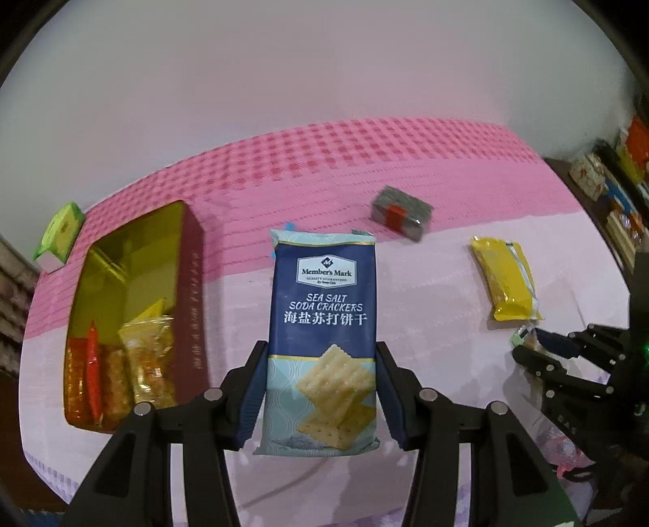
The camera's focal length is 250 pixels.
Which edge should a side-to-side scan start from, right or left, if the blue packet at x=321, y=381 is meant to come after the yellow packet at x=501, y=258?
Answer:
right
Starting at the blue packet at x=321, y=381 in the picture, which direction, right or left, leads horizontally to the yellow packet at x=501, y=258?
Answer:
right
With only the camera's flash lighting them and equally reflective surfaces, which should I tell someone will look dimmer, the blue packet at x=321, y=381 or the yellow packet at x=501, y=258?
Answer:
the yellow packet
